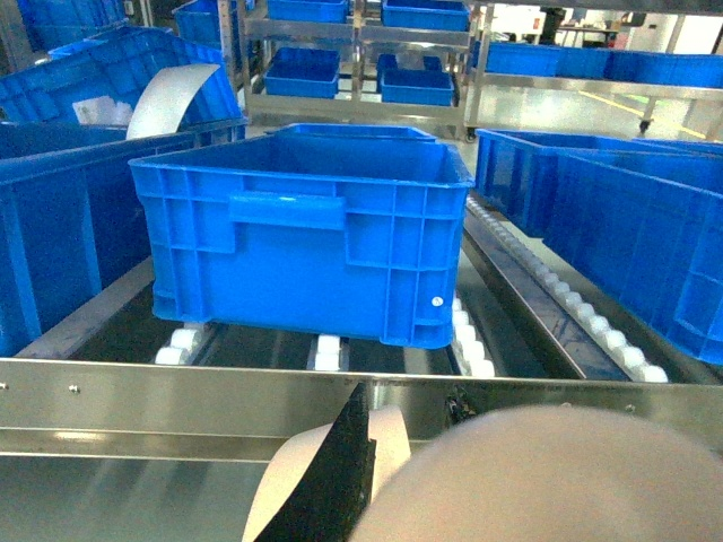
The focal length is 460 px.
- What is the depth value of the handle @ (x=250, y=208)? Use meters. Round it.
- The camera is 0.39 m from the handle @ (x=250, y=208).
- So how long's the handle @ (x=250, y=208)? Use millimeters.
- It's 103 mm long.
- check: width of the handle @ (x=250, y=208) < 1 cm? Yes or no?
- No.
